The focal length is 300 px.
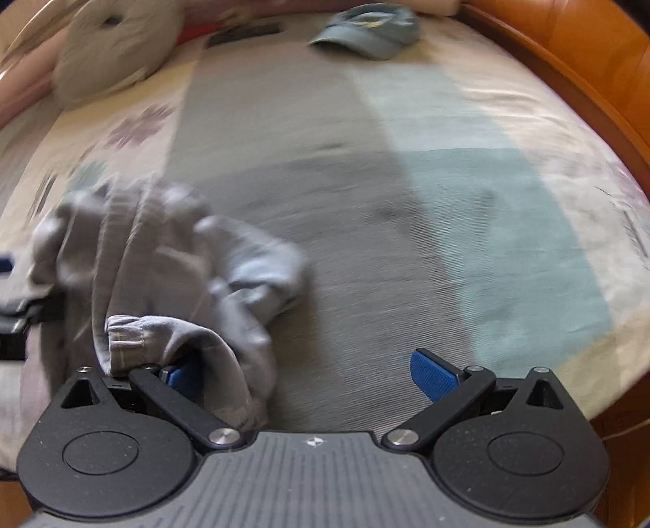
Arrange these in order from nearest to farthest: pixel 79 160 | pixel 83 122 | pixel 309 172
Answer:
pixel 309 172 < pixel 79 160 < pixel 83 122

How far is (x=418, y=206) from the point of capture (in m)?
0.249

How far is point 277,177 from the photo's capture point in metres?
0.265

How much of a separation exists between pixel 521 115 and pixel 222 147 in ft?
1.404

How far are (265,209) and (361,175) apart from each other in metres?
0.093

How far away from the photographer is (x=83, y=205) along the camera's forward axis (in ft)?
0.398

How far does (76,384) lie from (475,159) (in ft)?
1.196

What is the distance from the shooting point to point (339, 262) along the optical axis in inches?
8.92

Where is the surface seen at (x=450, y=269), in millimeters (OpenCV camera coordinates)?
(105, -9, 222)

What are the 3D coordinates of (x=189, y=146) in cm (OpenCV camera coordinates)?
(-14.4, -15.2, 29.7)

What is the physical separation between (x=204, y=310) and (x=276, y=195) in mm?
150

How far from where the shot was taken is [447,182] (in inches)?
10.28

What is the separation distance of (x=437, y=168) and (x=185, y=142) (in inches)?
10.94

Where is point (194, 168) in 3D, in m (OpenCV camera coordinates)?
(-0.125, -0.115, 0.278)

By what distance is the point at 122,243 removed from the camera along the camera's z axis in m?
0.112

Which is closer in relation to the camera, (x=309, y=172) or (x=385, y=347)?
(x=385, y=347)

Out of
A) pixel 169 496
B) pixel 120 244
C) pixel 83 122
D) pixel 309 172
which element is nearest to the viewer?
pixel 169 496

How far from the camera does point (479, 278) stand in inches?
8.58

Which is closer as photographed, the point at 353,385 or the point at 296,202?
the point at 353,385

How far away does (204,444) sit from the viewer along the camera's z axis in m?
0.057

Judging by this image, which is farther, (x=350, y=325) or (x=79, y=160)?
(x=79, y=160)

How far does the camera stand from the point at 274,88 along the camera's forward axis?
345 millimetres

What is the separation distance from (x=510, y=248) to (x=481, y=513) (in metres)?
0.250
